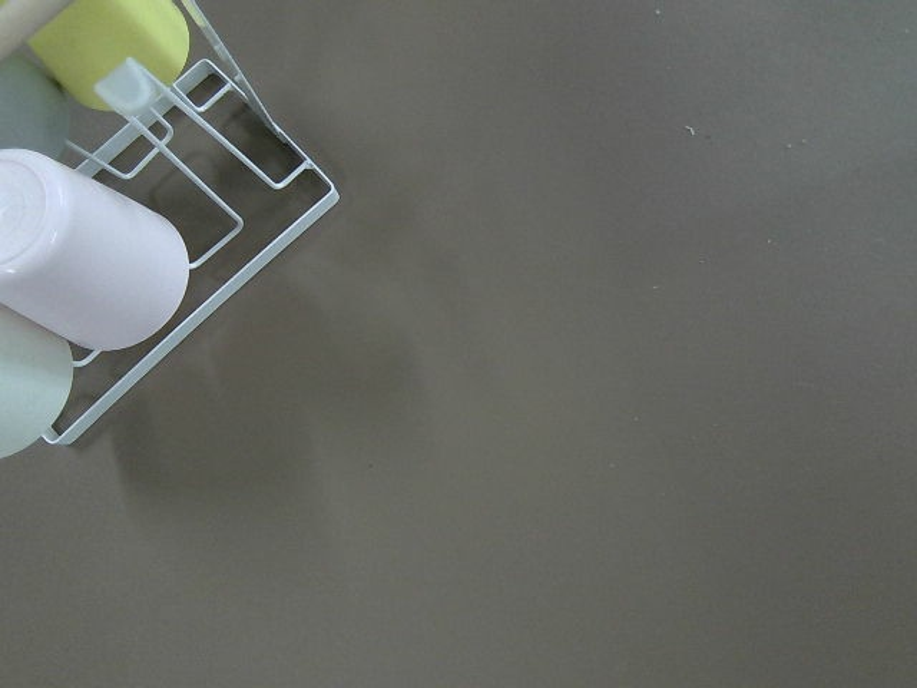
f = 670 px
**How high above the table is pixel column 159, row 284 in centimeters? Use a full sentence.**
Pixel column 159, row 284 is 10.3 centimeters above the table.

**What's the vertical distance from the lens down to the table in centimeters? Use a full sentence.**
The camera is 39.1 centimeters above the table.

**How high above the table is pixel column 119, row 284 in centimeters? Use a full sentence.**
Relative to the table, the height of pixel column 119, row 284 is 12.3 centimeters.

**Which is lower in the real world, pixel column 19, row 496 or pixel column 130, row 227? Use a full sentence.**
The one that's lower is pixel column 19, row 496.

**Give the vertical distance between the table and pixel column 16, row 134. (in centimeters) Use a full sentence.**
Measured up from the table, pixel column 16, row 134 is at 10.3 centimeters.

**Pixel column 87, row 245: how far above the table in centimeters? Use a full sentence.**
Pixel column 87, row 245 is 14.7 centimeters above the table.

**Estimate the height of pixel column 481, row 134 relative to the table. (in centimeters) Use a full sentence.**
Measured up from the table, pixel column 481, row 134 is at 0.0 centimeters.

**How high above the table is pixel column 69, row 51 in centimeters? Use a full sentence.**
Measured up from the table, pixel column 69, row 51 is at 11.9 centimeters.

